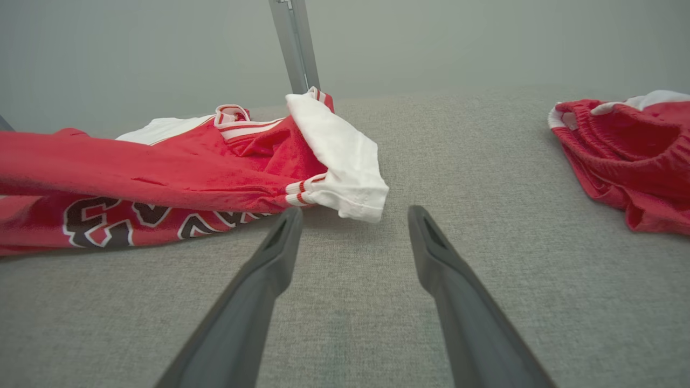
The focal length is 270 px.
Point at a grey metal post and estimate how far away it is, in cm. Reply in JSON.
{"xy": [293, 34], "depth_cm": 59.5}
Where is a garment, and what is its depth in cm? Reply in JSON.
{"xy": [623, 139], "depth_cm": 19.3}
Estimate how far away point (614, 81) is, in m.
0.604
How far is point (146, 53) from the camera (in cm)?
62.6
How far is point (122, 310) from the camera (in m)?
0.160
